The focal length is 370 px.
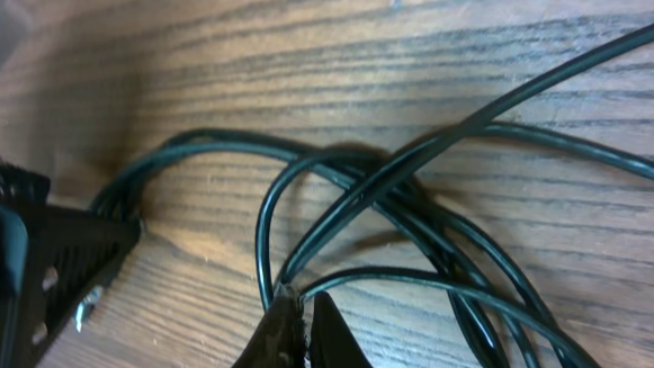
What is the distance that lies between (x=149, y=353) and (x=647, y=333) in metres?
0.21

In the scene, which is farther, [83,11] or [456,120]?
[83,11]

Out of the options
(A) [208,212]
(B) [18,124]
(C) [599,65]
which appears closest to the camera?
(C) [599,65]

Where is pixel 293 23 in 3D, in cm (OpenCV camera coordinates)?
(-1.3, -6.2, 13.9)

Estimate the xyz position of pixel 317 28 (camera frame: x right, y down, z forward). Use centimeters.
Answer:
(-0.3, -5.9, 13.6)

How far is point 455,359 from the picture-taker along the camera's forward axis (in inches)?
5.41

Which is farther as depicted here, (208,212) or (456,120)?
(208,212)

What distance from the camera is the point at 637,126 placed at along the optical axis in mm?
111

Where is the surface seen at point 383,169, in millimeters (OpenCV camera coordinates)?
(20, -5, 129)

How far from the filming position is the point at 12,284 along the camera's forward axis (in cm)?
10.4

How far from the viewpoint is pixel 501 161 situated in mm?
123

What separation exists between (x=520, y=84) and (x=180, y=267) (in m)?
0.16

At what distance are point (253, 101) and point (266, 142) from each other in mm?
17

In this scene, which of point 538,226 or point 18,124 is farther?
point 18,124

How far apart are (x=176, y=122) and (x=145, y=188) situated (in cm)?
3.7

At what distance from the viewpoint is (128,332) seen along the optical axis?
0.621 ft

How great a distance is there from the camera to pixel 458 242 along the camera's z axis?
5.15 inches

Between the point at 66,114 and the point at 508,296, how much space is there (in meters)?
0.22

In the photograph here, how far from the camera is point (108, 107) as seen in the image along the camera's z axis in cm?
17.3

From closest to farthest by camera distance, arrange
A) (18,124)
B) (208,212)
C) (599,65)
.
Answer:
(599,65), (208,212), (18,124)

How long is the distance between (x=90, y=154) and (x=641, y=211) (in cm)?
22.8

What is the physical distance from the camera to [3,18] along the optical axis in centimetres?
9.9

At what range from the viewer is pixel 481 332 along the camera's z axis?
129 millimetres
